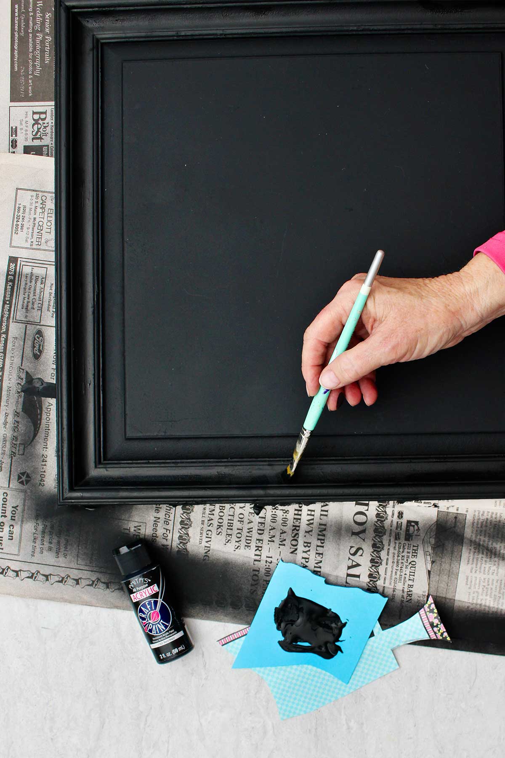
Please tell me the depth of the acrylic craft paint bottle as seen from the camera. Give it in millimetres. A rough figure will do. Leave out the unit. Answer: 543
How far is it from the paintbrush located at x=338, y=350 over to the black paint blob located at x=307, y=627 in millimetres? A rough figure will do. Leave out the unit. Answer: 267
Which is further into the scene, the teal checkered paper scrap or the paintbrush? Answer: teal checkered paper scrap
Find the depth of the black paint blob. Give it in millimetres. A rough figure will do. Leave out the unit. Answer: 550
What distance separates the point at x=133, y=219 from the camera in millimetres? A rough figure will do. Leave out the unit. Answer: 501
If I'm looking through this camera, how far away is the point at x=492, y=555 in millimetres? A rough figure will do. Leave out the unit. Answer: 561
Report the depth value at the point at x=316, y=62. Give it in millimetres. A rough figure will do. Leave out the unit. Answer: 499
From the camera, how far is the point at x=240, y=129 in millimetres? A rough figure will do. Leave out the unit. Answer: 501
